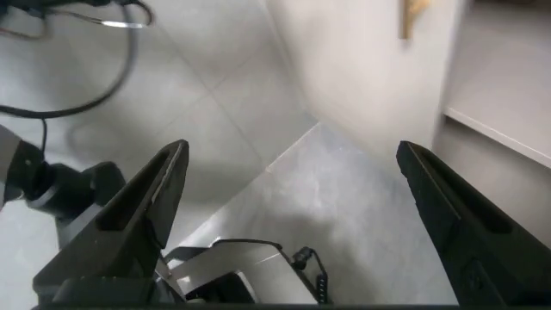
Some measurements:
Operator: closest to cam between the point at (325, 295) and the grey tiled floor at (344, 198)?
Robot: The point at (325, 295).
Operator: Find the distance between the point at (93, 176) and the camera.
Robot: 529 mm.
Operator: For my depth test, please say which of the point at (67, 204) and the point at (232, 216) is the farther object.
Robot: The point at (232, 216).
Operator: I'm wondering how far the point at (325, 295) is from the grey tiled floor at (344, 198).
Robot: 378 mm.
Operator: What is the distance between the camera and the point at (345, 15)?
Robot: 445 mm.
Operator: Guess how far the point at (69, 38) is from the lens.
Robot: 495 mm.
Operator: For this image, is the point at (25, 214) less than 1000 mm away from the camera? Yes or no?
Robot: Yes.
